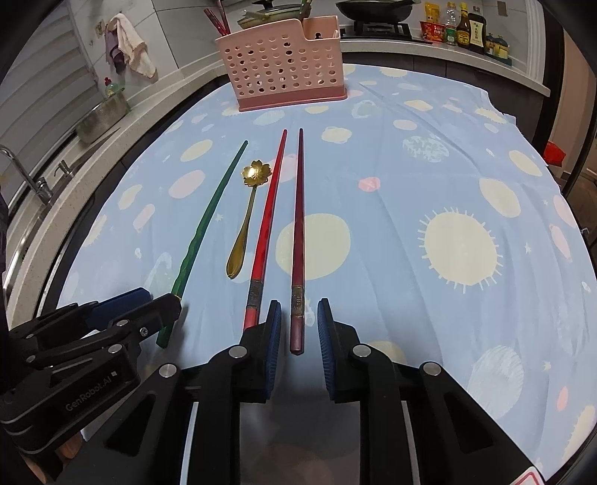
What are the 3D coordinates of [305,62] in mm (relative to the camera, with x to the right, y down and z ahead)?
(7, -274, 255)

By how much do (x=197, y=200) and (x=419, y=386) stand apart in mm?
229

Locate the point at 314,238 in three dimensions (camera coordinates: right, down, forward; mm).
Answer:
(10, -9, 160)

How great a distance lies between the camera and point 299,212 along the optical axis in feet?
0.575

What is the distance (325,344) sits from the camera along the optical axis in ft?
0.300

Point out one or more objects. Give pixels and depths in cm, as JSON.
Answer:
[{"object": "pink perforated holder", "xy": [283, 70], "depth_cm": 26.8}, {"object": "maroon chopstick", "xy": [297, 260], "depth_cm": 15.2}]

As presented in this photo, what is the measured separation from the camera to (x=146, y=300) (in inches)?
5.71

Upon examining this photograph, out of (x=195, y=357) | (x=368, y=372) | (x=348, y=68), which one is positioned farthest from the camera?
(x=348, y=68)

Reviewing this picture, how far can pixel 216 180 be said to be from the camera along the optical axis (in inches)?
8.86

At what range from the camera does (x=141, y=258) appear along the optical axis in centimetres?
18.6

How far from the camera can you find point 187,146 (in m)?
0.300

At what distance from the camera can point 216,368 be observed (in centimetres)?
6.7

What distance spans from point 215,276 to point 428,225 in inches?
6.20

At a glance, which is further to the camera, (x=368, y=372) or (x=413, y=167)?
(x=413, y=167)

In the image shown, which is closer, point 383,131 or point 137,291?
point 137,291

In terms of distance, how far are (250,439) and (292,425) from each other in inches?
1.02

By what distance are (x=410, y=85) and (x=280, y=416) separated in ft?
1.644

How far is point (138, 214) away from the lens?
0.230 metres
